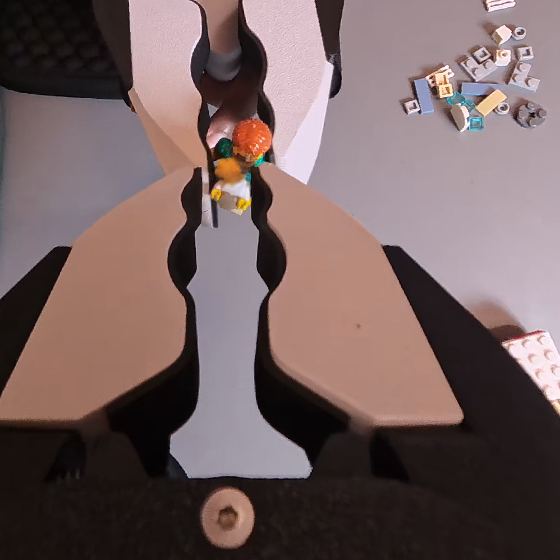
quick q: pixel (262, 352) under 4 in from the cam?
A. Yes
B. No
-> A
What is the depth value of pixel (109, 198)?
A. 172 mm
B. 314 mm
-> B
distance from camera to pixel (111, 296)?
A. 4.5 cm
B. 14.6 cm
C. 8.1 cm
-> C
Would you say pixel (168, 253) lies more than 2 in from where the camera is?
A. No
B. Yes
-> B
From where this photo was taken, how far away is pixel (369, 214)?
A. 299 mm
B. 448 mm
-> A
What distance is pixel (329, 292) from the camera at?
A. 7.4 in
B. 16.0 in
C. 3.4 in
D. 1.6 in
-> C
